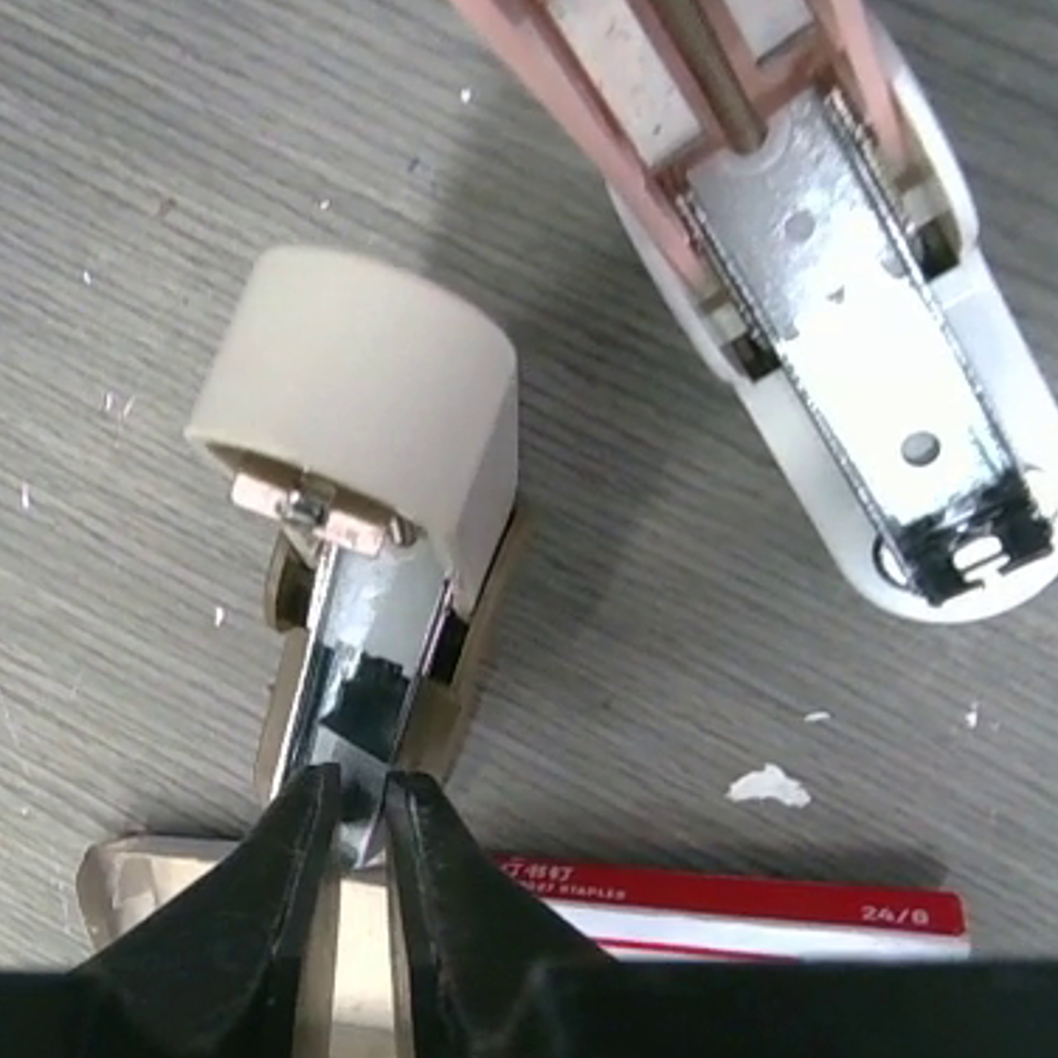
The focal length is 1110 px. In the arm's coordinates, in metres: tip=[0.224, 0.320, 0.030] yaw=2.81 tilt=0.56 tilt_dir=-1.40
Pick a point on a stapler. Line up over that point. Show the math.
Stapler: pixel (761, 130)
Spot straight below the gripper: (362, 795)
Error right in the picture ≈ 0.041 m
Error up in the picture ≈ 0.080 m
Picture right, in the arm's axes = (cos(yaw), sin(yaw)) = (cos(2.81), sin(2.81)) = (-0.946, 0.326)
Picture up, in the arm's axes = (-sin(yaw), cos(yaw)) = (-0.326, -0.946)
Move = error right · picture right + error up · picture up = 0.041 · (-0.946, 0.326) + 0.080 · (-0.326, -0.946) = (-0.065, -0.062) m
Target = tip + move = (0.224, 0.320) + (-0.065, -0.062) = (0.159, 0.258) m
Length of the move = √((-0.065)² + (-0.062)²) = 0.090 m
Lined up already (within 0.02 m)? 0.090 ≥ 0.02, so no
